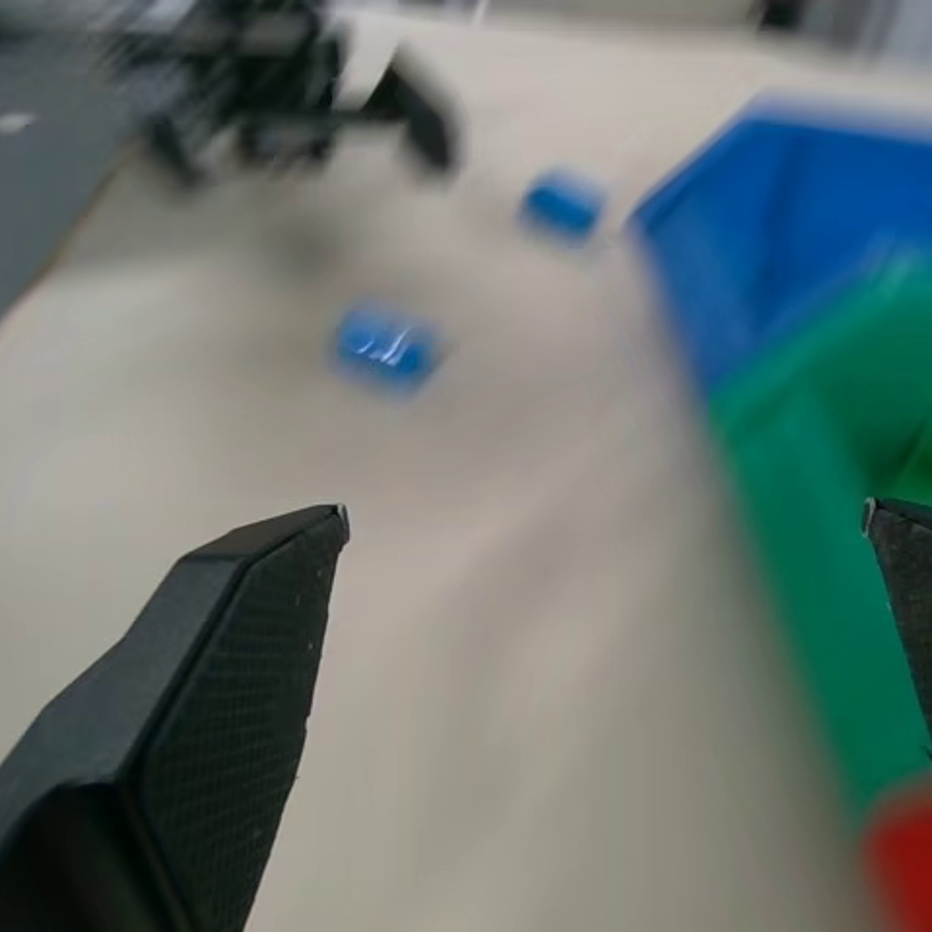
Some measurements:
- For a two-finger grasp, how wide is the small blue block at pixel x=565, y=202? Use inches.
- Approximately 1.4 in.
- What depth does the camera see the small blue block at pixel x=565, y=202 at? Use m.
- Approximately 0.353 m.
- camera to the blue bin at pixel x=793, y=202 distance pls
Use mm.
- Approximately 314 mm.
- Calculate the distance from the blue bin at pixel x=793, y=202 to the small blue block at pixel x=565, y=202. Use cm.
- Approximately 10.2 cm.
